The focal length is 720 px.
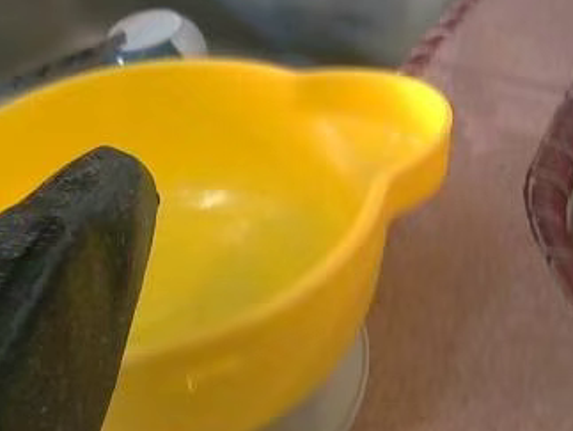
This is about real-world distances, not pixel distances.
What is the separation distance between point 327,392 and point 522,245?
0.082 metres

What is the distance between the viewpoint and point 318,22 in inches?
22.09

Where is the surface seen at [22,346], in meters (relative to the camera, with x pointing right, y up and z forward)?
(-0.023, -0.011, 0.063)

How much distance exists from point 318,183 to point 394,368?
2.11 inches

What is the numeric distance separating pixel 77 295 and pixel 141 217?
2.3cm

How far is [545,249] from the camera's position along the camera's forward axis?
0.223 m

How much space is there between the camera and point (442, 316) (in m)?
0.206

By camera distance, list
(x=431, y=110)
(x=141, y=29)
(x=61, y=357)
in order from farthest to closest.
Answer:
(x=141, y=29) → (x=431, y=110) → (x=61, y=357)

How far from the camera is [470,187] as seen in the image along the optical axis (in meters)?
0.249

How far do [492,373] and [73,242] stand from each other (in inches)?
5.67

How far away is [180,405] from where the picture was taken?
0.125 metres

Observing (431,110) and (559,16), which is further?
(559,16)

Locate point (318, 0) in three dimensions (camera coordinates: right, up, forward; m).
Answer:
(0.025, 0.170, 0.550)

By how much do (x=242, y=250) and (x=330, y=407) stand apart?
4.6 centimetres

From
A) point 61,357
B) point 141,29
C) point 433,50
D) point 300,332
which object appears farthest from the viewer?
point 141,29

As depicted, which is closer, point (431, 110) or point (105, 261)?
point (105, 261)

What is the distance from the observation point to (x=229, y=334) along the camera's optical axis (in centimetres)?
11.9

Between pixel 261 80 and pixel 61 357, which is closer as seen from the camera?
pixel 61 357

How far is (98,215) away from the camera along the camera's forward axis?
0.082 metres

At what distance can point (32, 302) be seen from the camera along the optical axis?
0.066 meters

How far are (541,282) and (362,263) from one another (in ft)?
0.326

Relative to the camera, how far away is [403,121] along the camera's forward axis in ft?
0.591

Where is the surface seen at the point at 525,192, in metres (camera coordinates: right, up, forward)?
(0.084, 0.008, 0.245)
